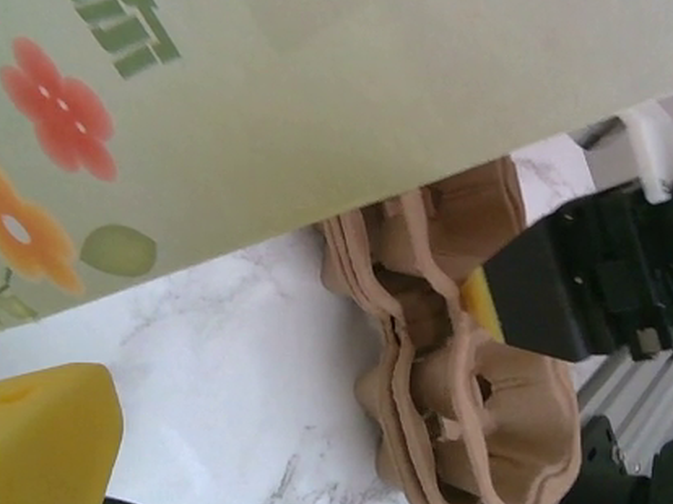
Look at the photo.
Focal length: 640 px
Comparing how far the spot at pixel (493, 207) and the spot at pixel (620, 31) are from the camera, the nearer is the spot at pixel (620, 31).
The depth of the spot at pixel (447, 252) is 33.3 cm.
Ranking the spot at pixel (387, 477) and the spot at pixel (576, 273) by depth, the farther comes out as the spot at pixel (387, 477).
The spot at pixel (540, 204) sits 54.0 cm from the camera.
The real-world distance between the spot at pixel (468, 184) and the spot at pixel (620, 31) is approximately 29.5 cm.
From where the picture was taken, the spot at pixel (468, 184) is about 34.9 cm away.
